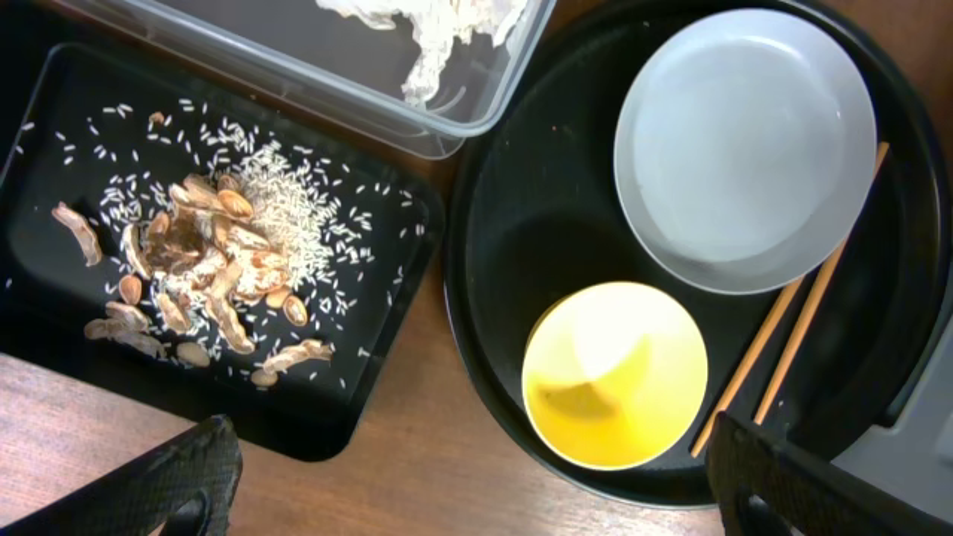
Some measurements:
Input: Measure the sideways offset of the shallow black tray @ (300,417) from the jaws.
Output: left 12.0 cm
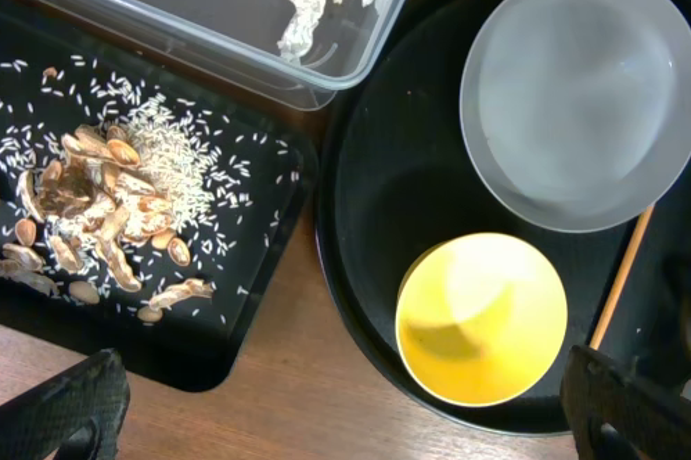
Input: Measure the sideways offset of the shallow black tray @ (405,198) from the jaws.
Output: right 4.1 cm
